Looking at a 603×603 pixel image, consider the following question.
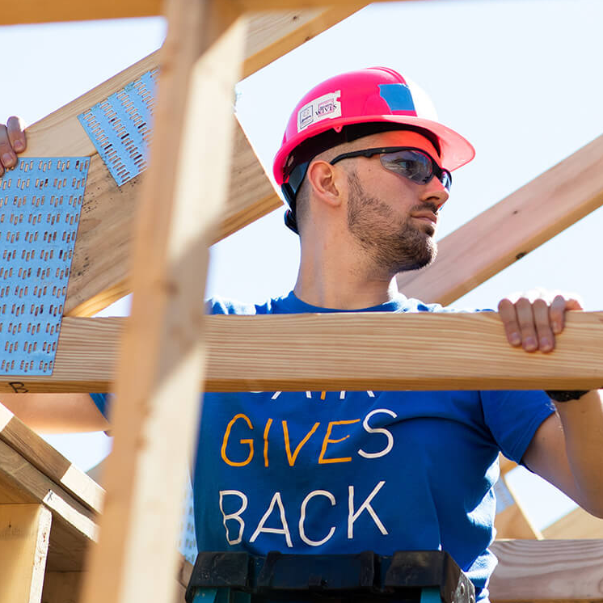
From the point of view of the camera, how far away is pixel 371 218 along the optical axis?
120 inches

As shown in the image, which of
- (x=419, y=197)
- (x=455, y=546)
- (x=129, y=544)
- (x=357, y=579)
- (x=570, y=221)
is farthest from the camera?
(x=570, y=221)

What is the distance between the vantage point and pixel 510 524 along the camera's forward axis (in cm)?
475

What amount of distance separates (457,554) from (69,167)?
129 cm

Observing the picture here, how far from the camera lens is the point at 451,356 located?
1908 millimetres

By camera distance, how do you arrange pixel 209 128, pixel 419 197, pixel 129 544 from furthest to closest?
pixel 419 197 → pixel 209 128 → pixel 129 544

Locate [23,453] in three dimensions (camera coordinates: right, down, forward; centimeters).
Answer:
(-63, 34, 233)

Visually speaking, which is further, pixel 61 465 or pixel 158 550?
pixel 61 465

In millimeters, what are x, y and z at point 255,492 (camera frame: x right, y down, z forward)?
(-112, 459, 2484)

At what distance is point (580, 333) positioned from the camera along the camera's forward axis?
1.90 meters

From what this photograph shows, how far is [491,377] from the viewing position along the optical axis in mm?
1888

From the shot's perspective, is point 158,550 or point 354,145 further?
point 354,145

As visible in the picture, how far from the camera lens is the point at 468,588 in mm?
2093

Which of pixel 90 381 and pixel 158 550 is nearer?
pixel 158 550

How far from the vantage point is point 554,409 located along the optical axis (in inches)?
96.7

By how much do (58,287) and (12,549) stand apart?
620mm

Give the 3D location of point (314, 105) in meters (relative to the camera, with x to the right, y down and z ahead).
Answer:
(0.04, -0.63, 3.29)

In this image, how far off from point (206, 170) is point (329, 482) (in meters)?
1.40

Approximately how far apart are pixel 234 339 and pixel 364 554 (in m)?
0.49

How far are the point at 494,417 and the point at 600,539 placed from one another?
57.7 inches

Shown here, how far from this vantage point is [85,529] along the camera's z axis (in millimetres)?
2542

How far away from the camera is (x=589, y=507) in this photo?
8.00 ft
